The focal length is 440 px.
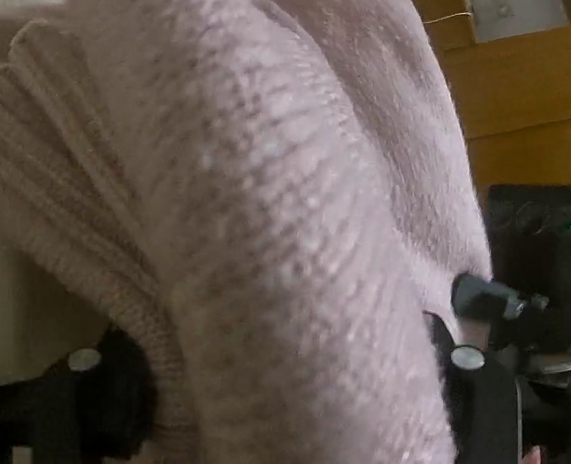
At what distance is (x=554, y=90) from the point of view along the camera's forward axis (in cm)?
141.3

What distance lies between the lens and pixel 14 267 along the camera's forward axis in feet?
0.428

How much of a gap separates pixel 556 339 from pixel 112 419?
0.241 metres

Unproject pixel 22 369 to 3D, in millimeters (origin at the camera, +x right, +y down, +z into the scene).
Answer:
(-92, 52, 129)

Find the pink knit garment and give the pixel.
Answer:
(244,146)

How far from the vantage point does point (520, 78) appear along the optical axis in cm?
146.9

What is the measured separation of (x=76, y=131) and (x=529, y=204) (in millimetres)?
258

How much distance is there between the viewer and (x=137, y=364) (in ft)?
0.260

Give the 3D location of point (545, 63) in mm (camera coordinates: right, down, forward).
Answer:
(1046, -634, 1414)

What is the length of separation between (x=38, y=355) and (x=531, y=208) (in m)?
0.273

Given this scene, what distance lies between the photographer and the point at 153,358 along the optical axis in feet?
0.264

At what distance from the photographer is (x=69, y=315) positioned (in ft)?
0.489

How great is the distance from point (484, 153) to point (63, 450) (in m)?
1.747

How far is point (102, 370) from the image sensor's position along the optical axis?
0.251 feet

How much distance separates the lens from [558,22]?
1781 millimetres
